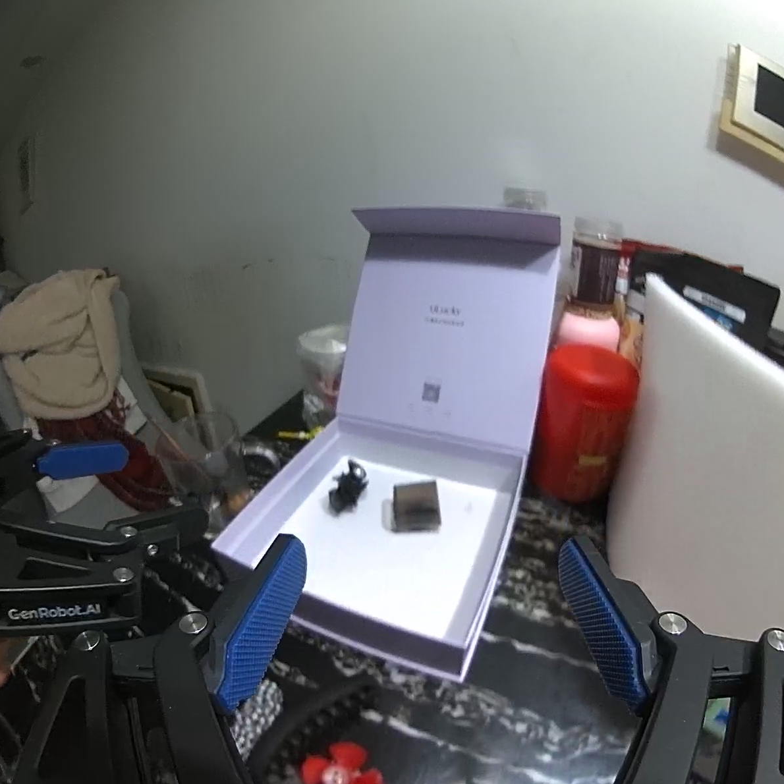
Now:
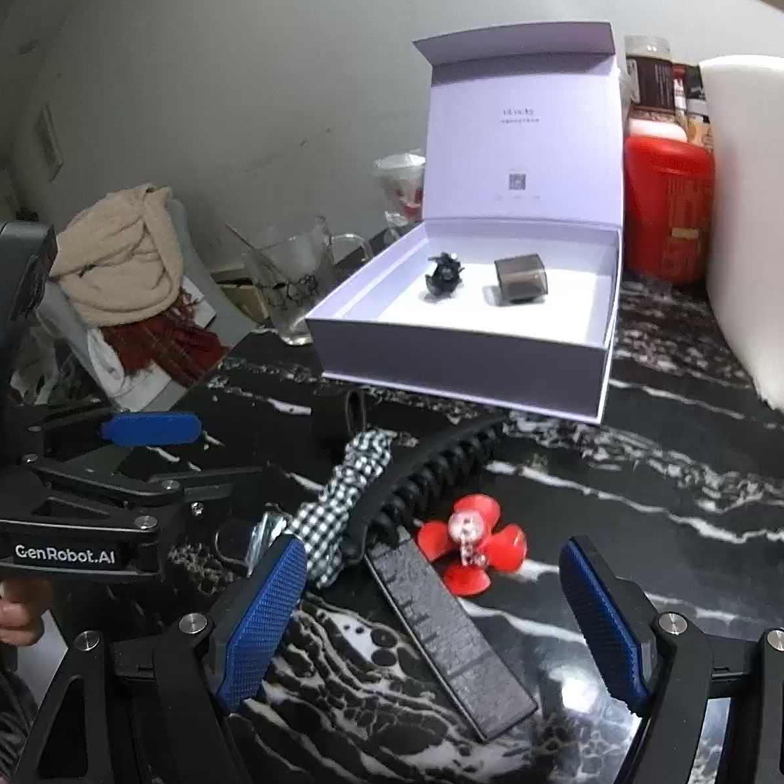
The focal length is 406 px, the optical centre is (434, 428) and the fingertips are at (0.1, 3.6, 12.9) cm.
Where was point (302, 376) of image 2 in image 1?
[212, 580]
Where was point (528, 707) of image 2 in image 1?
out of view
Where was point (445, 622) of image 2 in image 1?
out of view
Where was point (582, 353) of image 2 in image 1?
[444, 646]
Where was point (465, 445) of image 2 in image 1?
[339, 705]
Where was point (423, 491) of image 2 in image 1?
[303, 742]
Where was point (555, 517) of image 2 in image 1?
[411, 762]
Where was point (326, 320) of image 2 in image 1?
[223, 554]
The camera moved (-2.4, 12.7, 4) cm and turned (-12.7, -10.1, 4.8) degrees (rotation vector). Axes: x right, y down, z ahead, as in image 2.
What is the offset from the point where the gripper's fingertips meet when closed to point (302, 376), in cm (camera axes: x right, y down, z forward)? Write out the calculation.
In image 1: (212, 580)
Lens distortion: too large to triangulate
Estimated depth ≈ 34.5 cm
Right of the camera ≈ -11.7 cm
Down from the camera ≈ -4.6 cm
From the fingertips = (right, down, depth) - fingertips = (-11.7, -4.6, 34.5) - (0.1, 3.6, 12.9) = (-11.8, -8.2, 21.6) cm
Between the fingers? no
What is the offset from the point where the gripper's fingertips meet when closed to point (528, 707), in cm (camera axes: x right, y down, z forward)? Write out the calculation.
In image 1: out of view, so can't triangulate
Estimated depth ≈ 12.8 cm
Right of the camera ≈ 3.7 cm
Down from the camera ≈ 10.8 cm
From the fingertips = (right, down, depth) - fingertips = (3.7, 10.8, 12.8) - (0.1, 3.6, 12.9) = (3.6, 7.2, -0.1) cm
Between the fingers? no
